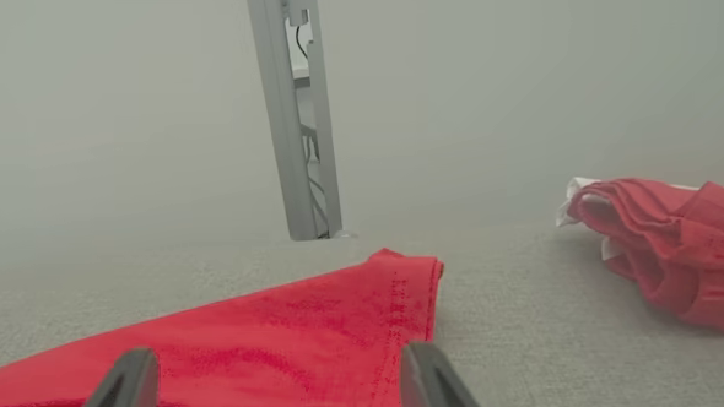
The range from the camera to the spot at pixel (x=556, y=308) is 0.33 m.
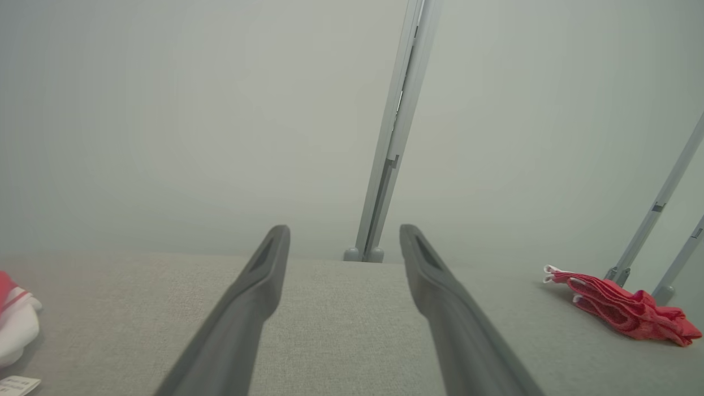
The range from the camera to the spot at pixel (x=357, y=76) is 0.59 m.
